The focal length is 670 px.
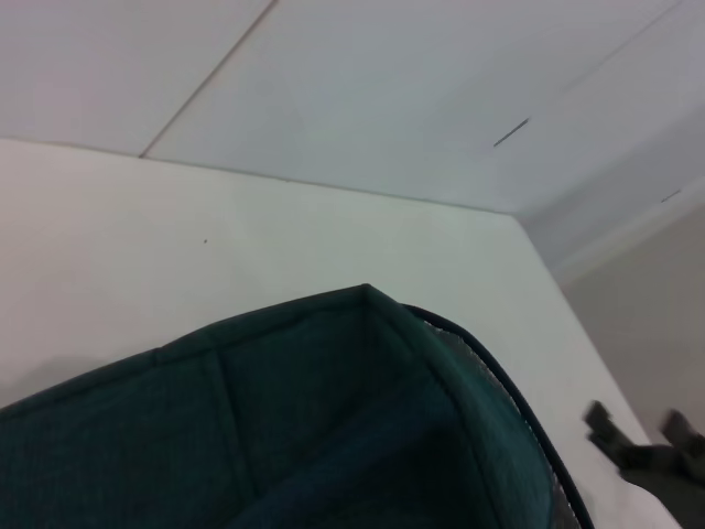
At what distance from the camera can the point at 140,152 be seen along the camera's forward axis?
46.6 cm

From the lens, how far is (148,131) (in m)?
0.449

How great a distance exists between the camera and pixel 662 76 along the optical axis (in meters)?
0.732

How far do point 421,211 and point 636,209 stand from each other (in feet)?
2.180

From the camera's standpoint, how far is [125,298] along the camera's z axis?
402 millimetres

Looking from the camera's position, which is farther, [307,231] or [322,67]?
[307,231]

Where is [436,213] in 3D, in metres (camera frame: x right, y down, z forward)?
(0.107, -0.063, 0.784)

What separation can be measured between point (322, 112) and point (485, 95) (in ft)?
0.550

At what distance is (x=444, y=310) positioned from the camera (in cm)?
68.3

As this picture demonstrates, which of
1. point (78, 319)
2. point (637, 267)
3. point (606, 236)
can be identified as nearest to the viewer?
point (78, 319)

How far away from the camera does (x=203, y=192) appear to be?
1.652 feet

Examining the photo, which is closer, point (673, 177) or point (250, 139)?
point (250, 139)

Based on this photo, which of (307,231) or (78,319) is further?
(307,231)

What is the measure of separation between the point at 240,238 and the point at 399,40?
0.603 ft

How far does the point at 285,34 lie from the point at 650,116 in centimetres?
57.7

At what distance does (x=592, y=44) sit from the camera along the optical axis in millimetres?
598

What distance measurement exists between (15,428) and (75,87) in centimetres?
19.6

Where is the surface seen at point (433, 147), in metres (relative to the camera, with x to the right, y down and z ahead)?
(0.085, -0.117, 0.653)

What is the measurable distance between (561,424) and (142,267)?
0.510m

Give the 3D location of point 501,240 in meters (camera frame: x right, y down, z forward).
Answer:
(0.208, -0.035, 0.894)

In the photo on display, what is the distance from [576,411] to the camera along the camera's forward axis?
786 mm

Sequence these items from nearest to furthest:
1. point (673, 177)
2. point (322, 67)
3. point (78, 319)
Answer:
point (78, 319), point (322, 67), point (673, 177)

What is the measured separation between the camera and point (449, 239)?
0.777 metres
